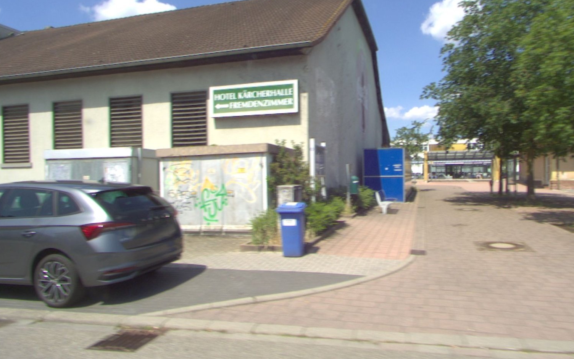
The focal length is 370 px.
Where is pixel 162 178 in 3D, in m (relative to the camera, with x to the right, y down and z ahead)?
(-3.14, -0.03, 9.86)

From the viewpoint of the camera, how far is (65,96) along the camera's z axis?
45.7 feet

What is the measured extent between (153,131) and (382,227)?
7.90 metres

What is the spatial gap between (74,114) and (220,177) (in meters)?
7.83

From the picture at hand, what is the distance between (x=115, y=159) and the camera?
10.4m

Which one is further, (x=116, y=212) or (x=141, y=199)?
(x=141, y=199)

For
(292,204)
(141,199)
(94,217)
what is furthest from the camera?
(292,204)

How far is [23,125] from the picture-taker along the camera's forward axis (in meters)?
14.9

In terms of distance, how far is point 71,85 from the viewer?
1381 centimetres

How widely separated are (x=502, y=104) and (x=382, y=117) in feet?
53.2

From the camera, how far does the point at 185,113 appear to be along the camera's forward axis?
12.3 metres

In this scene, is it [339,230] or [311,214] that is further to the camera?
[339,230]

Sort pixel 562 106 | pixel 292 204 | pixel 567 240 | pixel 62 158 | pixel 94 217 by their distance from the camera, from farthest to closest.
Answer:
1. pixel 62 158
2. pixel 562 106
3. pixel 567 240
4. pixel 292 204
5. pixel 94 217

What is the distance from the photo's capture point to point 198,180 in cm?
951

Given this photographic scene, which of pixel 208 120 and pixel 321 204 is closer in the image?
pixel 321 204

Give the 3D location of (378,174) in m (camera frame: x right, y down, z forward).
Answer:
(4.45, -0.23, 17.88)

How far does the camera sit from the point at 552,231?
884cm

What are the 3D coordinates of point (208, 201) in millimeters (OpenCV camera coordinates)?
(-1902, 521, 9407)

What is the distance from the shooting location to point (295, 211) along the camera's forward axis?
6.57m

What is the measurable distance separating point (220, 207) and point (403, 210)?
8333 millimetres

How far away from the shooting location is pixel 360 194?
12849 mm

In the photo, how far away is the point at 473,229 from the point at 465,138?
9098 mm

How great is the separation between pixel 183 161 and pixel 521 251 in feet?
25.6
